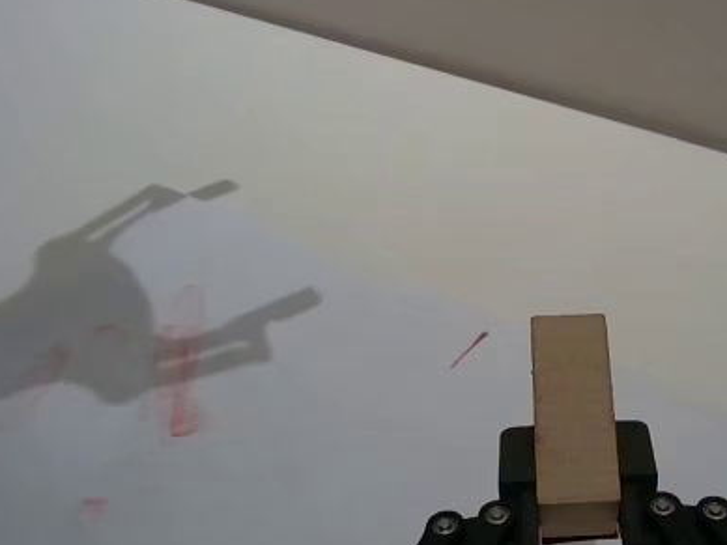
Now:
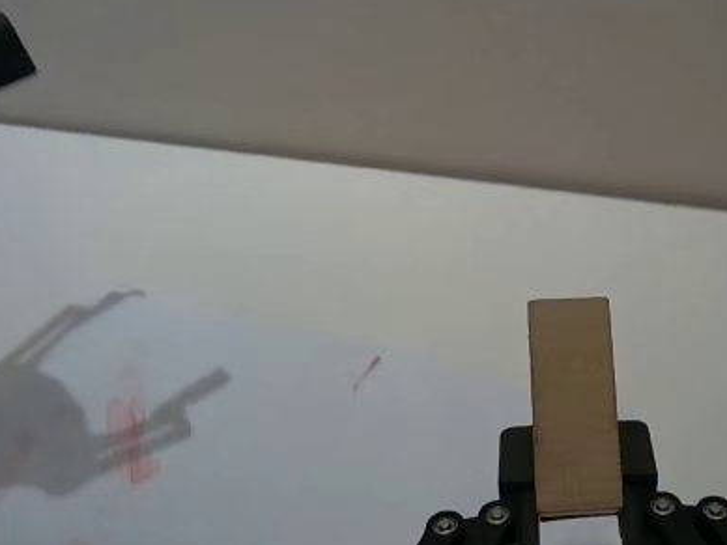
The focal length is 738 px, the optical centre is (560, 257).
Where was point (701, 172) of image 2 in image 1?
out of view
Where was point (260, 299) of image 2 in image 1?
[364, 216]
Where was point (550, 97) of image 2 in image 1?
[722, 42]
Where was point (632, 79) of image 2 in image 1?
out of view
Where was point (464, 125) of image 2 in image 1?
[613, 59]
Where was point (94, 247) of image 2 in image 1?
[187, 125]
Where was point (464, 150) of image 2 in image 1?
[606, 88]
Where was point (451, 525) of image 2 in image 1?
on the gripper
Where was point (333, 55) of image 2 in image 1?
out of view
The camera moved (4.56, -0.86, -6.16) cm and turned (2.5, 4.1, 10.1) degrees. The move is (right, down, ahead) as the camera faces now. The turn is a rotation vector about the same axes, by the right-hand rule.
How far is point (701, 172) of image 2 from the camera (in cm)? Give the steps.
In image 1: out of view, so can't triangulate
Depth by eye ≈ 48.1 cm
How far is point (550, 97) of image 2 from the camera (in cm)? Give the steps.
In image 1: (722, 42)
Lens distortion: small
Corrected for the turn = (722, 42) rotated by (-2.5, -4.1, -10.1) degrees = (630, 59)
Shift in x = 630 - 550 = 80 px
Pixels from centre = 630 - 560 = 70 px
Depth = (focal length × move right - pixels from centre × move ahead) / shift = (738 × 4.56 - 70 × (-6.16)) / 80 = (3365.28 - (-431.2)) / 80 = 3796.48 / 80 = 47.5 cm
